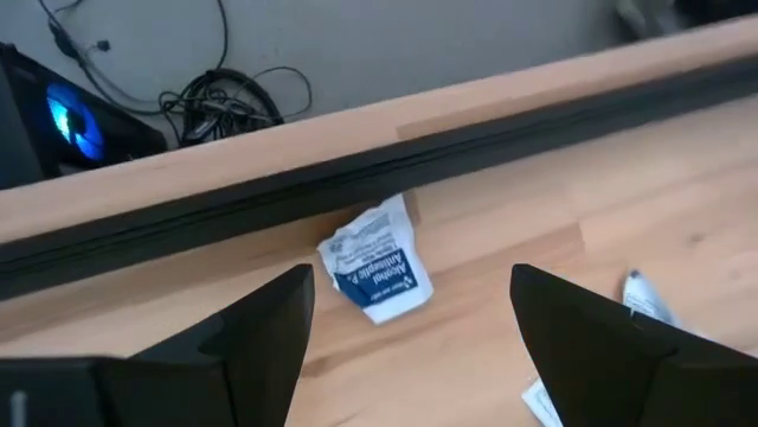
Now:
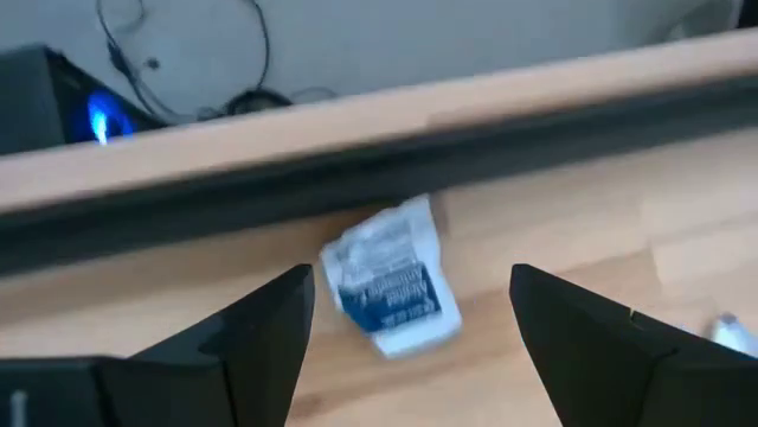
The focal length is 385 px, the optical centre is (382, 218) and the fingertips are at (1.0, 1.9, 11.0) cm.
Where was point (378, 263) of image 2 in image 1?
[365, 253]
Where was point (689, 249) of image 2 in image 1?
[608, 222]
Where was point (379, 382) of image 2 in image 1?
[372, 344]
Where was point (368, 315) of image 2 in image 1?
[361, 293]
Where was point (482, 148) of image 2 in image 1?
[444, 155]
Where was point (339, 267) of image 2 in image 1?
[334, 257]
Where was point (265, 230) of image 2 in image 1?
[266, 231]
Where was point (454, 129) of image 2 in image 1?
[421, 138]
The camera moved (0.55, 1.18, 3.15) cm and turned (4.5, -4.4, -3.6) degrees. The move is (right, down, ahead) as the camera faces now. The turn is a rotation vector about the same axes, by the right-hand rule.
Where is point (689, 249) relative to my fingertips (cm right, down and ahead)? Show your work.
Same point in image 1: (608, 222)
Lens distortion: small
With the camera's turn undone = (608, 222) rotated by (-4.5, 4.4, 3.6) degrees = (649, 269)
Disparity in x = 649 − 689 = -40 px
Pixels from centre = 649 − 382 = 267 px
Depth = (focal length × move right − pixels from centre × move ahead) / disparity = (385 × 0.55 − 267 × 3.15) / (-40) = (211.75 − 841.05) / (-40) = -629.3 / (-40) = 15.7 cm
Right of the camera ≈ 12.7 cm
Down from the camera ≈ 1.3 cm
From the fingertips = (right, down, depth) − fingertips = (12.7, 1.3, 15.7) − (1.0, 1.9, 11.0) = (11.7, -0.6, 4.7) cm
If I closed now, would that point be between the fingertips? no
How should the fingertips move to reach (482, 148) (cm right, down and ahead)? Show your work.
Same point in image 1: (444, 155)
Lens distortion: small
With the camera's turn undone = (444, 155) rotated by (-4.5, 4.4, 3.6) degrees = (477, 190)
Disparity in y = 190 − 148 = 42 px
Pixels from centre = 190 − 218 = -28 px
Depth = (focal length × move down − pixels from centre × move ahead) / disparity = (385 × 1.18 − (-28) × 3.15) / 42 = (454.3 − (-88.2)) / 42 = 542.5 / 42 = 12.9 cm
Right of the camera = (x − centre x) × depth / focal length = (482 − 382) × 12.9 / 385 = 3.4 cm
Down from the camera = (y − centre y) × depth / focal length = (148 − 218) × 12.9 / 385 = -2.3 cm
From the fingertips = (right, down, depth) − fingertips = (3.4, -2.3, 12.9) − (1.0, 1.9, 11.0) = (2.4, -4.2, 1.9) cm
If I closed now, would that point be between the fingertips? no
